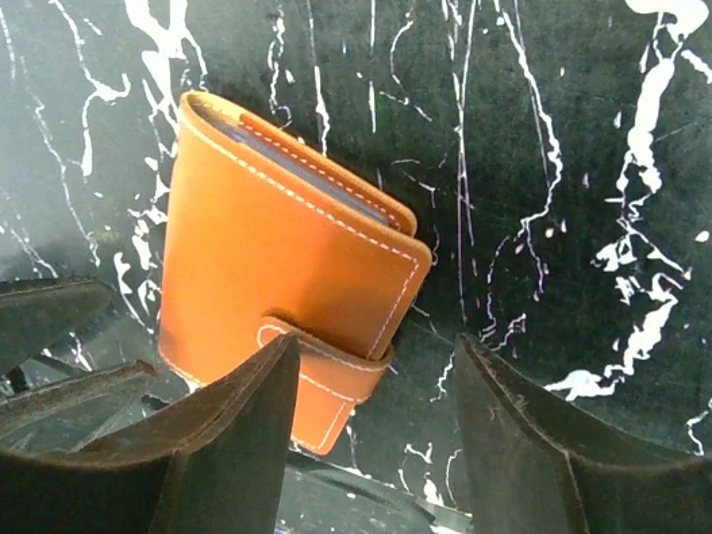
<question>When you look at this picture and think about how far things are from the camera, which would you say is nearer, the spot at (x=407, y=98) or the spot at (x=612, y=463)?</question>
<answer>the spot at (x=612, y=463)</answer>
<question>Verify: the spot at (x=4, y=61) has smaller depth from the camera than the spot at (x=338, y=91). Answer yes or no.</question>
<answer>no</answer>
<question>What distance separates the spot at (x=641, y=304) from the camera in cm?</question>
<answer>approx. 12.2 centimeters</answer>
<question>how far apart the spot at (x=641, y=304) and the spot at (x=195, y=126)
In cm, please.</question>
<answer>approx. 11.9 centimeters</answer>
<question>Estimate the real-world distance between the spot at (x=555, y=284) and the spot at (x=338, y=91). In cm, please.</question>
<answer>approx. 7.2 centimeters</answer>
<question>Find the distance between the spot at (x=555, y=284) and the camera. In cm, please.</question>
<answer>approx. 13.0 centimeters</answer>
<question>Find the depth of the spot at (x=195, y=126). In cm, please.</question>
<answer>approx. 13.8 centimeters</answer>
